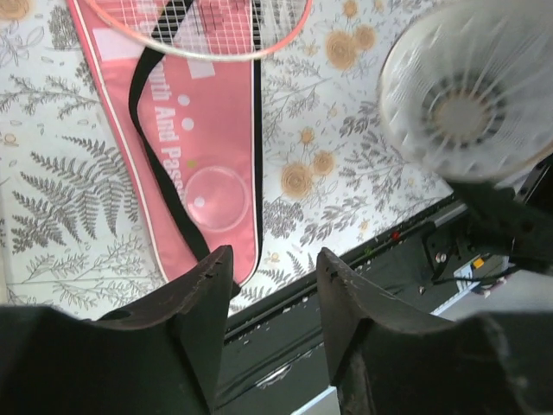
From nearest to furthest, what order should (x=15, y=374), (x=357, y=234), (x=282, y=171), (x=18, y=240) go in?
(x=15, y=374) → (x=18, y=240) → (x=282, y=171) → (x=357, y=234)

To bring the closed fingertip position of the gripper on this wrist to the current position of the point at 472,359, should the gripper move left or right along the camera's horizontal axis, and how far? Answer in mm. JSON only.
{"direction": "right", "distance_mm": 24}

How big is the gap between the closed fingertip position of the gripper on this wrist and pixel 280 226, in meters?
0.239

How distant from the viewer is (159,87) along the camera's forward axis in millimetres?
320

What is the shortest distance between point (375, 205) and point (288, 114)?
6.44 inches

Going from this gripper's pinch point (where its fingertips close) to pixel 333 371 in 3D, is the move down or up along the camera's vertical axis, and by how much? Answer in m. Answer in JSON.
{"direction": "down", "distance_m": 0.034}

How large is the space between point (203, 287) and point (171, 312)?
0.020 meters

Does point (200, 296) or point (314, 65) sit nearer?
point (200, 296)

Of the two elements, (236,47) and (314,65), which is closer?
(236,47)

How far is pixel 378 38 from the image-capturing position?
0.433 metres

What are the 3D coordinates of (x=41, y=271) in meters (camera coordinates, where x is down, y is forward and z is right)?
(0.055, 0.300, -0.213)

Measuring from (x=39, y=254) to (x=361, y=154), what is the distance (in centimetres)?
36.3

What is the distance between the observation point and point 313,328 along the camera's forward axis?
1.341 feet

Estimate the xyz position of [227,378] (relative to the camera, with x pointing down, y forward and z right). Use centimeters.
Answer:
(18.5, 36.9, -5.5)

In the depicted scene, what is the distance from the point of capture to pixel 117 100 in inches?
12.00

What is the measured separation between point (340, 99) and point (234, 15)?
15.4cm

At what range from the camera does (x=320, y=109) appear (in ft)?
1.323

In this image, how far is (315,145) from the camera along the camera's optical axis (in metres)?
0.402

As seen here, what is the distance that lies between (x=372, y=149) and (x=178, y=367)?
0.406 meters

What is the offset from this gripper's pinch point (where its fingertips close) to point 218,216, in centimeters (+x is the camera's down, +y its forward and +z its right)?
(-1.3, 19.3, -5.9)

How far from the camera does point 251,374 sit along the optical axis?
0.380 meters

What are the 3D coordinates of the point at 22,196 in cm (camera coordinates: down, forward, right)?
(-1.2, 29.3, -22.4)

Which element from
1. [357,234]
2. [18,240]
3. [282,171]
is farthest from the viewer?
[357,234]

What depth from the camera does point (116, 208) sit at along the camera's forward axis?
12.69 inches

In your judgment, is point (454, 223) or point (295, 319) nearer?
point (295, 319)

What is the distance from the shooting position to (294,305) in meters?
0.399

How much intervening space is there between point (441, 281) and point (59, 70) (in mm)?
520
